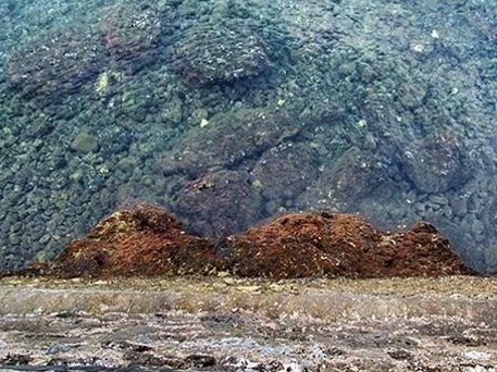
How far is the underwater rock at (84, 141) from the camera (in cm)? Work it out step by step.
Edges: (70, 144), (98, 144)
Physical size ≈ 18.8 cm
Size in the image = 98 - 70 = 28 px
Focal length ≈ 580 px
Distance = focal length * physical size / size in the image = 580 * 18.8 / 28 = 389.4 cm
